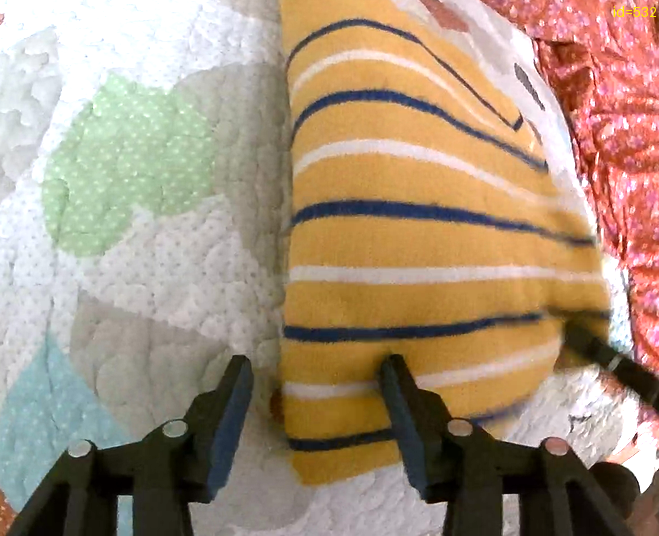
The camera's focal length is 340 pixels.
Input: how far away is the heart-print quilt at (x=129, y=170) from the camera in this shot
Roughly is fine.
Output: I'd say 126 millimetres.
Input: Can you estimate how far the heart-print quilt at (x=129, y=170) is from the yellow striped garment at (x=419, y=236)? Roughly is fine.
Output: Close to 124 millimetres.
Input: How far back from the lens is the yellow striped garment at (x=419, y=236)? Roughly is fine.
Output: The depth is 113 millimetres.
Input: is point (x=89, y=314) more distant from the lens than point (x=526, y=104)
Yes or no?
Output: no
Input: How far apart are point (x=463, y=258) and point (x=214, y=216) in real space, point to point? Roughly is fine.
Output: I get 103 millimetres.
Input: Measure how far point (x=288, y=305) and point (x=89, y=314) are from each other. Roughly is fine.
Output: Approximately 81 millimetres.
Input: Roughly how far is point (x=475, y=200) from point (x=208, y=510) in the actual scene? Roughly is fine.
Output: About 170 millimetres apart.
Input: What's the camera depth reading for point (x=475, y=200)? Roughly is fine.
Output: Depth: 126 millimetres.
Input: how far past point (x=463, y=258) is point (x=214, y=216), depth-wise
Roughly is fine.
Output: Depth difference is 21 millimetres.
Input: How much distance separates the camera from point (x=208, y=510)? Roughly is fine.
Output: It's roughly 108 millimetres from the lens.
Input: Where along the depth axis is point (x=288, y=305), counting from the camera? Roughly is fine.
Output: 114 millimetres from the camera.
